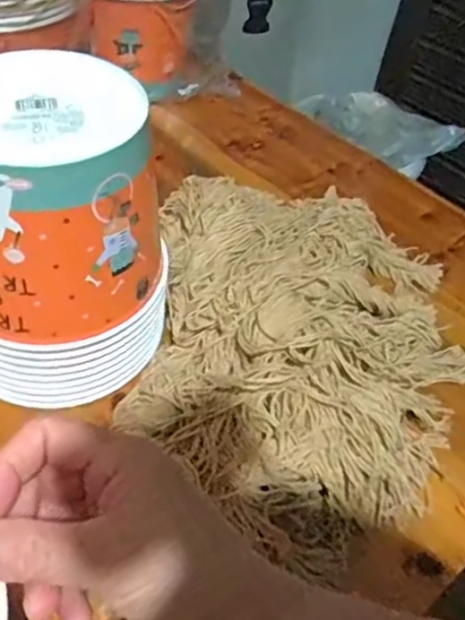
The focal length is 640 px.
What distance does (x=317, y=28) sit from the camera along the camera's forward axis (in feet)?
4.85

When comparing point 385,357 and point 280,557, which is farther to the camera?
point 385,357

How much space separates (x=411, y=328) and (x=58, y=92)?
1.018 ft

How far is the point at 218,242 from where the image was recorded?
0.52m

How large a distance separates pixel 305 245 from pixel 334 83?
124.0cm

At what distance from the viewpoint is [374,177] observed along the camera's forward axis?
70.4 centimetres

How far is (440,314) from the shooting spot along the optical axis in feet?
1.83

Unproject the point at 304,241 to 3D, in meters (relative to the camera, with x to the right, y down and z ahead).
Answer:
(0.060, -0.059, 0.545)

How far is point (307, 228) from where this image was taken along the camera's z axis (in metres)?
0.56

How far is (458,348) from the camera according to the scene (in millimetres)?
528

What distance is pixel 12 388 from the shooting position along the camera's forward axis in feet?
1.50

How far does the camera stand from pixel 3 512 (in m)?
0.25

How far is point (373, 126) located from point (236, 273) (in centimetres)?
96.4

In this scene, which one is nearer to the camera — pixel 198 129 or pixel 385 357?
pixel 385 357

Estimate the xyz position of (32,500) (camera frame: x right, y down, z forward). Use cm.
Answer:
(-8.4, 7.9, 27.4)

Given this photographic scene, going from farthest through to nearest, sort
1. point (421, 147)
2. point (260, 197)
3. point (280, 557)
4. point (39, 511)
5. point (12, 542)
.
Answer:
point (421, 147) → point (260, 197) → point (280, 557) → point (39, 511) → point (12, 542)

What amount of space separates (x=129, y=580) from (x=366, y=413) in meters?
0.23

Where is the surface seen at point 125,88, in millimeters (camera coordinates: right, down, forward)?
(-68, -141, 392)

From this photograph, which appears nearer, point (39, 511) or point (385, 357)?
point (39, 511)

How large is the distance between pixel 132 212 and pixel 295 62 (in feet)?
3.89

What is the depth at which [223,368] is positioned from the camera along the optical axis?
45.3 centimetres

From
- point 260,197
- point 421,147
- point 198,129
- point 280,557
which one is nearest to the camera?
point 280,557

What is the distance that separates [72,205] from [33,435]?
142mm
